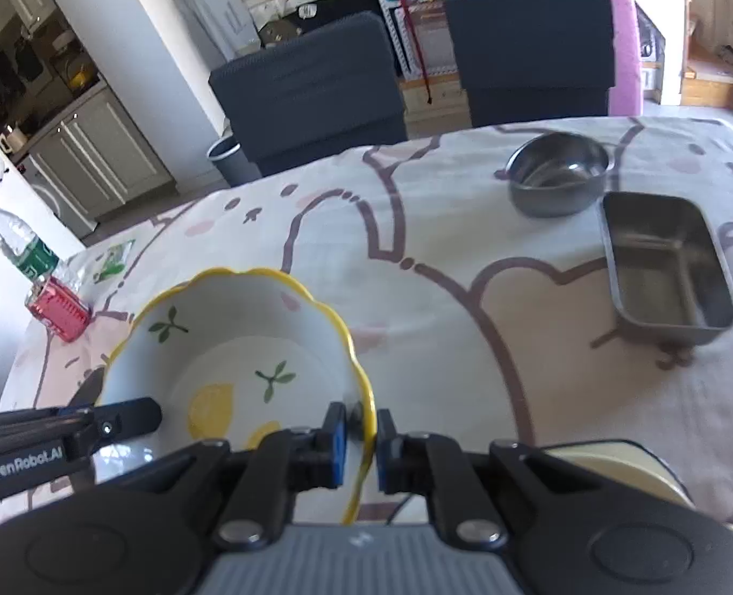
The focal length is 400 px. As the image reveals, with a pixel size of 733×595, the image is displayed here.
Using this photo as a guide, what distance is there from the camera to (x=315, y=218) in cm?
43.6

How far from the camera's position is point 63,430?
114 millimetres

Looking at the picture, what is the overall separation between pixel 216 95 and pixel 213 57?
1.603m

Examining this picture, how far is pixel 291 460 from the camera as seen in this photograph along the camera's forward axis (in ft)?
0.271

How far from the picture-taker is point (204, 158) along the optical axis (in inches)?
81.09

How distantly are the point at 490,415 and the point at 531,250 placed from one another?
15.5 cm

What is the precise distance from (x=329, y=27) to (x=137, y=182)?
204.4 cm

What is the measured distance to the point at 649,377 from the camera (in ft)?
0.760

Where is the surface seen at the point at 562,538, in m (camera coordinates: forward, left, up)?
(0.049, -0.031, -0.037)

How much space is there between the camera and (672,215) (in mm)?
268

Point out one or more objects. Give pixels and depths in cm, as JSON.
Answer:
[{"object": "rectangular steel tray", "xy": [666, 271], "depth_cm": 27.4}, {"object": "round steel bowl", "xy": [556, 174], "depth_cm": 36.2}]

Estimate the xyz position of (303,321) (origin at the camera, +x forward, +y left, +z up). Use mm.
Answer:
(162, 26, -10)

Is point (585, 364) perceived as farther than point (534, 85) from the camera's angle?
No

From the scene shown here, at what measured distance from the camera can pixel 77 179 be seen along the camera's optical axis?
6.818ft

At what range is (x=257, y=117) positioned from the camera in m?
0.802

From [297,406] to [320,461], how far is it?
76 mm

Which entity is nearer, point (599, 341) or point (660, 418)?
point (660, 418)

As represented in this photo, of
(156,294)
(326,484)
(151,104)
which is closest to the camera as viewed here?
(326,484)
